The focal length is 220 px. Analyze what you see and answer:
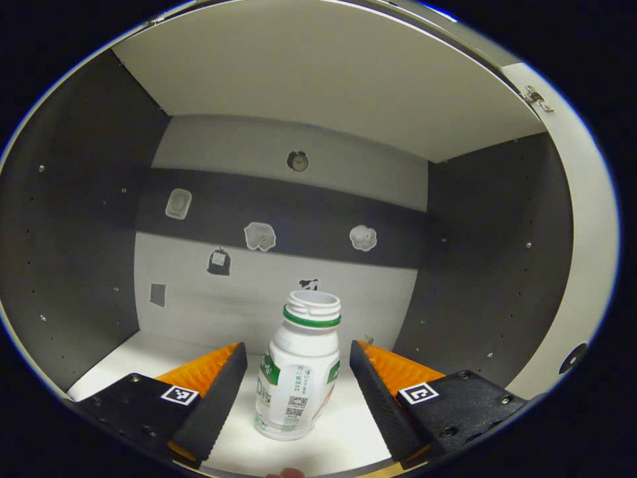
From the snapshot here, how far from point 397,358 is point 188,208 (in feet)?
1.07

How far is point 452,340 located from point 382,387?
0.848 feet

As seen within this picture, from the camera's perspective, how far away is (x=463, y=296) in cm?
25.6

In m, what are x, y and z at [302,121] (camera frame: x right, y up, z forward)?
(-0.022, 0.217, 0.294)

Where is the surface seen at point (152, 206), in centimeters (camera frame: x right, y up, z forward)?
(-25.8, 6.1, 25.6)

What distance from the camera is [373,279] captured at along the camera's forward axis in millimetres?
353

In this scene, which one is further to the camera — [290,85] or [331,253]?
[331,253]

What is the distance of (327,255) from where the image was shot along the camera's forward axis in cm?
32.8

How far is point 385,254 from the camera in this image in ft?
1.16

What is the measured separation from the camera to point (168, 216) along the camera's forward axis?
265 mm

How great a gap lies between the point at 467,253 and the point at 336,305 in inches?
10.19

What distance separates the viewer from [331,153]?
32.2cm

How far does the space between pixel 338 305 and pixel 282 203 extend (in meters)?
0.22

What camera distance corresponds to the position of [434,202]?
1.158 ft

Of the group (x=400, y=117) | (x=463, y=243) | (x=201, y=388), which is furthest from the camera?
(x=463, y=243)

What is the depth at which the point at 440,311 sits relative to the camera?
0.968 ft

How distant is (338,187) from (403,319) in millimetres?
320

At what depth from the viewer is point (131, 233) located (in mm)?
235

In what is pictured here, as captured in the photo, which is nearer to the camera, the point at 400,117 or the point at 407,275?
the point at 400,117

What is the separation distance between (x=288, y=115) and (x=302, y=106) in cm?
3.9

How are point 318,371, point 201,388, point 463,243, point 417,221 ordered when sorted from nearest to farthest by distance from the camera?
point 201,388 < point 318,371 < point 463,243 < point 417,221

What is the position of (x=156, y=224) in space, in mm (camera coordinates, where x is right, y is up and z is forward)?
(-251, 27, 260)

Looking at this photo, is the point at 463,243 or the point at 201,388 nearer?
the point at 201,388
